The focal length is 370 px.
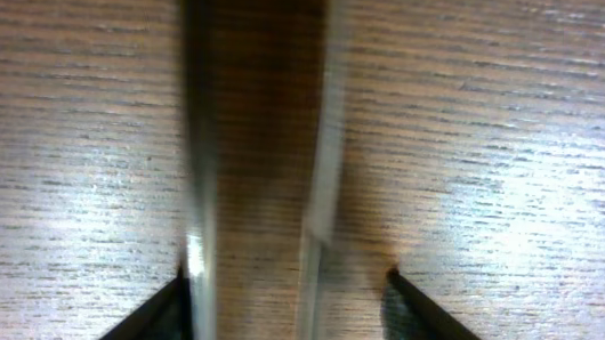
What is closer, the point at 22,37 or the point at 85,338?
the point at 22,37

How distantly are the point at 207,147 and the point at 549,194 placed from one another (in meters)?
0.075

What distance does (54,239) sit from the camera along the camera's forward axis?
0.087 meters

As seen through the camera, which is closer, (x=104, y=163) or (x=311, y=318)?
(x=104, y=163)

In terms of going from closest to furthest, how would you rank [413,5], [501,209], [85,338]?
[413,5] < [501,209] < [85,338]

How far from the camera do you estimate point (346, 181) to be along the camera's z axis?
8.0cm

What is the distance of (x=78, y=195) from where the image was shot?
0.080m

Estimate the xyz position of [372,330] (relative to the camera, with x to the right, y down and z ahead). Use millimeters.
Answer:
(20, 45, 106)

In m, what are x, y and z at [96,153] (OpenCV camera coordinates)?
(-0.043, -0.003, 0.075)

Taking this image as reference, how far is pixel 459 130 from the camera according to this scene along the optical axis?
7.4cm

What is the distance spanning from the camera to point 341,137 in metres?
0.074

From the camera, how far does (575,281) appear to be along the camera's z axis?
9.7cm

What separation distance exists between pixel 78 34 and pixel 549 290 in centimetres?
12.3

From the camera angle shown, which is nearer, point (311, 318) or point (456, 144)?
point (456, 144)

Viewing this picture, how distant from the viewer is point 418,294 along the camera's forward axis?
80 mm

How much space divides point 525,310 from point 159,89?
10.9 centimetres

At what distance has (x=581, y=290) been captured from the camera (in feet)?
0.324

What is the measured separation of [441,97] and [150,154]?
59mm

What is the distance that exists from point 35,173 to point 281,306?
67 millimetres

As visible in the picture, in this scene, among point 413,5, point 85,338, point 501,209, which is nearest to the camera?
point 413,5

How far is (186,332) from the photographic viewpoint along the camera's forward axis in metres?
0.090

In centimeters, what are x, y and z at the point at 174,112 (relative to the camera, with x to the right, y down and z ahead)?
(-2.5, -1.1, 7.1)

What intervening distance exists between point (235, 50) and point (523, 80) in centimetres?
5.3
